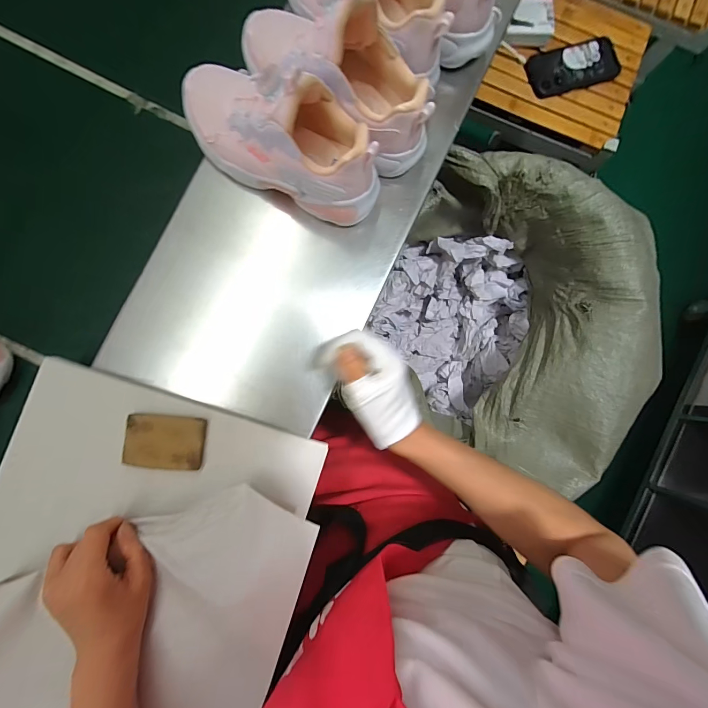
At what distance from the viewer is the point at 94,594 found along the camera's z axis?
0.963ft

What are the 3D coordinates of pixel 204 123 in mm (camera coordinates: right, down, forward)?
(-147, -227, 354)

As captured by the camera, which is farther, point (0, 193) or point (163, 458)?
point (0, 193)

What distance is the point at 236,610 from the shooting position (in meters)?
0.301

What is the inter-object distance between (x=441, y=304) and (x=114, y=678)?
739mm

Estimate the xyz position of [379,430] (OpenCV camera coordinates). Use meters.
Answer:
(0.024, 0.072, 0.338)

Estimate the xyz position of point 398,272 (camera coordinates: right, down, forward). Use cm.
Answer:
(9.4, -17.0, 75.4)

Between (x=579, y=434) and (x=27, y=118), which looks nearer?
(x=579, y=434)

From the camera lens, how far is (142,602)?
1.063 feet

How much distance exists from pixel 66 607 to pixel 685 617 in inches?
16.42

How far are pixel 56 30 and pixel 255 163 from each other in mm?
674

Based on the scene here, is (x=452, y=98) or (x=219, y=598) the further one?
(x=452, y=98)

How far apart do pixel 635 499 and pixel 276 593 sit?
1.178 m

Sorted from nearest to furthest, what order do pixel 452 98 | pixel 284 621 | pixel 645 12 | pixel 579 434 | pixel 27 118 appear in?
pixel 284 621
pixel 452 98
pixel 579 434
pixel 645 12
pixel 27 118

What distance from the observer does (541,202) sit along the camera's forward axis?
583 millimetres

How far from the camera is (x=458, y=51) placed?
389 mm

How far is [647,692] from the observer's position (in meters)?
0.140

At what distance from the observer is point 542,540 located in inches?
12.92

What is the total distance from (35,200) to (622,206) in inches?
64.19

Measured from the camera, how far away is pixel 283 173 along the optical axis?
345 millimetres

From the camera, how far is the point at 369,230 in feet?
1.306

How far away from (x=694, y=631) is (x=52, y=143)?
5.604 ft

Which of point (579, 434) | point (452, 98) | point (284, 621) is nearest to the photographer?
point (284, 621)
